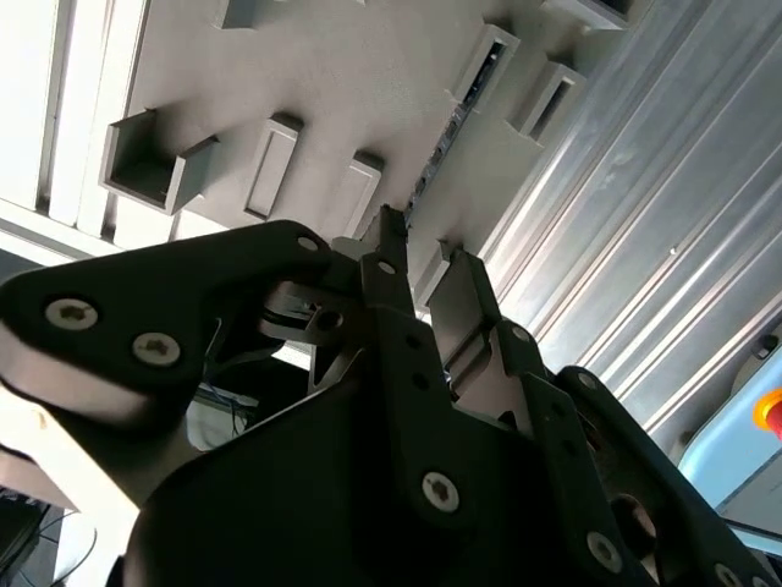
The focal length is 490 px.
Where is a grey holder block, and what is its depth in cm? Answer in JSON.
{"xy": [137, 171], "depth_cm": 25.5}
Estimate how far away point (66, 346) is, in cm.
6.4
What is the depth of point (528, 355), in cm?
12.0
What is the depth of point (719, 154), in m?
0.26
